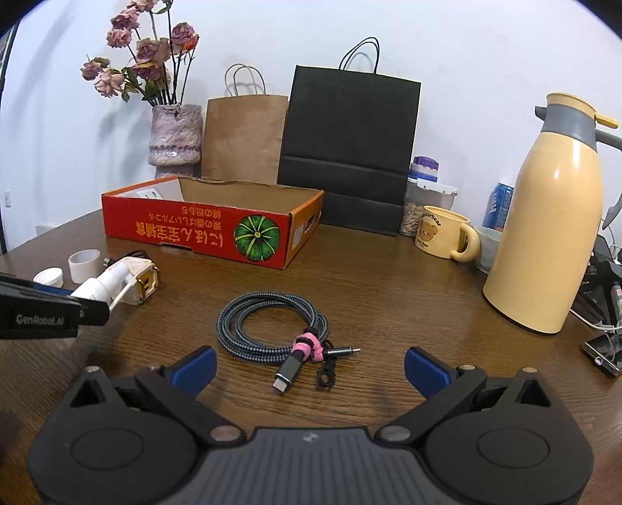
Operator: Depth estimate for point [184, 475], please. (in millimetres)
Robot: 40mm.
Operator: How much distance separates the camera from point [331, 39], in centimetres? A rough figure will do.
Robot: 51cm.
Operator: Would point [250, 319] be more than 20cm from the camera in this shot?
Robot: Yes.
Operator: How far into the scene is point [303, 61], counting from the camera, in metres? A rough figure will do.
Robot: 0.54m.
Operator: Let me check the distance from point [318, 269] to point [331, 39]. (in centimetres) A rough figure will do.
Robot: 57cm.
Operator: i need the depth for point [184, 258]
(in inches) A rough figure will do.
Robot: 14in.
